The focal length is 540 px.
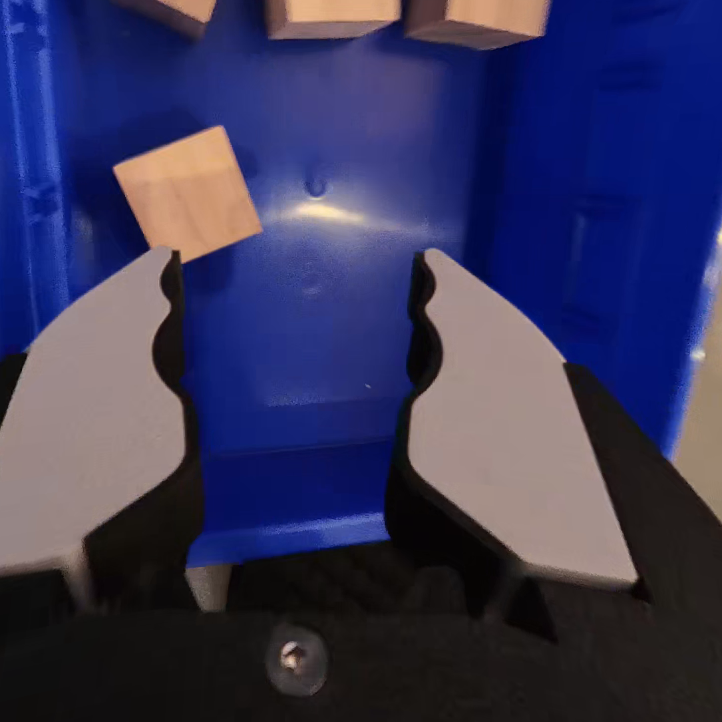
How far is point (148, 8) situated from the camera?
0.163 m

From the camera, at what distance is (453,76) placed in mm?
227

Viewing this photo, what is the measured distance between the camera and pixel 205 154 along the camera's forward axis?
0.551 ft

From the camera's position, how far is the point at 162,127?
19.4 cm

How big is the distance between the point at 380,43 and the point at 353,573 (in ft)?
0.840

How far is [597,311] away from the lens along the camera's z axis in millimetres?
219

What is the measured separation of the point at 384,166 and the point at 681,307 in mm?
125

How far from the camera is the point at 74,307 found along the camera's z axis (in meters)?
0.095

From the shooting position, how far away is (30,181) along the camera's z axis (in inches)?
5.06

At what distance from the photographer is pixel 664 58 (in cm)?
17.9

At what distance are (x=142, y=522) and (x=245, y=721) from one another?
2.7cm

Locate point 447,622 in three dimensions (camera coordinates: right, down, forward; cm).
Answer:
(0.8, 2.5, 5.8)

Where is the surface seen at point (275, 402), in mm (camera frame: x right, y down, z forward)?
(-44, 18, 261)

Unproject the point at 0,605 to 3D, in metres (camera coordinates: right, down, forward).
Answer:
(-0.039, 0.025, 0.057)

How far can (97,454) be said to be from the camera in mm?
72
